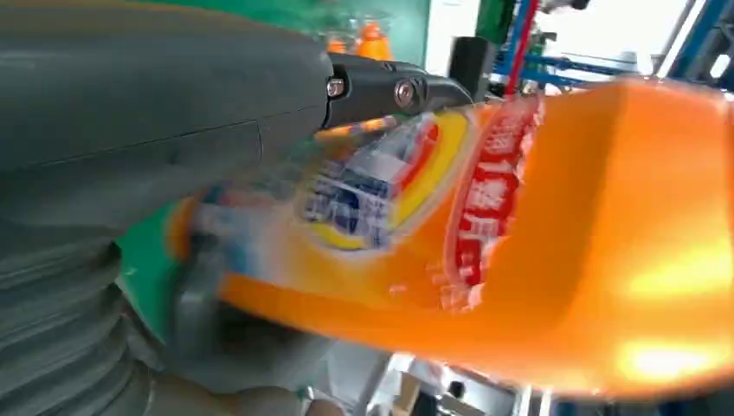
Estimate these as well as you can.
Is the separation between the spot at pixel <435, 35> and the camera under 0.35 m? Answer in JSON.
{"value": false}

